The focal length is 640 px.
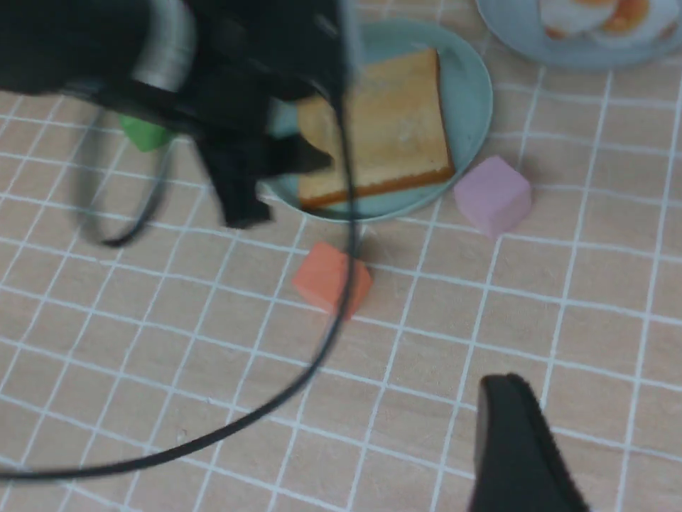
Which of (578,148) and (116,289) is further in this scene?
(116,289)

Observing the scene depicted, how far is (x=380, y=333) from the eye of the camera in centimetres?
42.8

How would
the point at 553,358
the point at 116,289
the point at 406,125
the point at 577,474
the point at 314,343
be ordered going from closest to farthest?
the point at 577,474, the point at 553,358, the point at 314,343, the point at 406,125, the point at 116,289

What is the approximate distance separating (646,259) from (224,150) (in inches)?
10.35

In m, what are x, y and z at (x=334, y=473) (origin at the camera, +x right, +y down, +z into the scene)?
(-0.004, 0.134, 0.397)

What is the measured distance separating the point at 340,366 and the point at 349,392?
19 mm

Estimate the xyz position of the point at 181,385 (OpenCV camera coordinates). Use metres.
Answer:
(-0.112, 0.091, 0.454)

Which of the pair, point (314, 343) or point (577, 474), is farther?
point (314, 343)

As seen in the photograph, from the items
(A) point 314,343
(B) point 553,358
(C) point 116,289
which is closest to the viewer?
(B) point 553,358

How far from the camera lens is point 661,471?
0.344 m

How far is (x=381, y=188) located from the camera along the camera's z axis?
0.465 metres

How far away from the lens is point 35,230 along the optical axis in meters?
0.563

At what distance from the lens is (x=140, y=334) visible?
48.4 centimetres

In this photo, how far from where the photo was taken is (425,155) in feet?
1.493

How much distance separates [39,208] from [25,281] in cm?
7.2

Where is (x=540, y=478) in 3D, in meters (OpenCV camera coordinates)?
(0.027, 0.030, 0.086)

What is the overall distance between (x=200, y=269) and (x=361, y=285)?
0.447 ft

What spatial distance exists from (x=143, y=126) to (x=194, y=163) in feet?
0.163

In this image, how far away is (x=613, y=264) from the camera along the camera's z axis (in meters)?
0.401

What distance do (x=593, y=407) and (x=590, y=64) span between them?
24.5 cm

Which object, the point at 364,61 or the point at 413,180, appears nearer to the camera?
the point at 413,180

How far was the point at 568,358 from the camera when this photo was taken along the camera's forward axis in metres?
0.385

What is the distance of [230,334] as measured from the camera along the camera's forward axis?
18.13 inches
